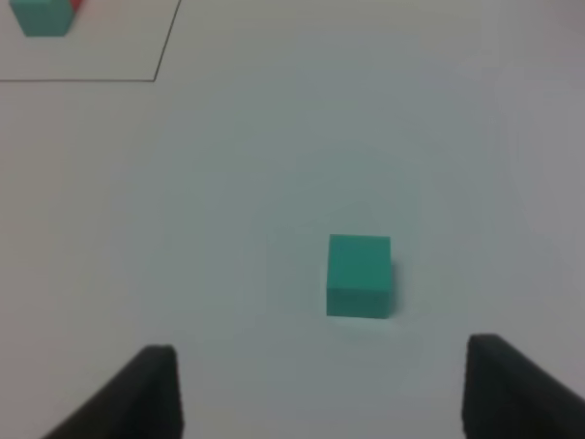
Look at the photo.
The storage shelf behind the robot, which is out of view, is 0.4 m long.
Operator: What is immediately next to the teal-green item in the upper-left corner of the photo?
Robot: A red object
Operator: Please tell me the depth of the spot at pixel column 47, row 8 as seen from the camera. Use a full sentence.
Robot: Along the camera's viewing axis, the spot at pixel column 47, row 8 is 561 millimetres out.
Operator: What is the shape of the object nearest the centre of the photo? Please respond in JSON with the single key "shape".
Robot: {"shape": "cube"}
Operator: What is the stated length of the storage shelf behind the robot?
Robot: The storage shelf is stated to be 0.4 m long.
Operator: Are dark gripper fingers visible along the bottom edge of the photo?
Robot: Yes, they are.
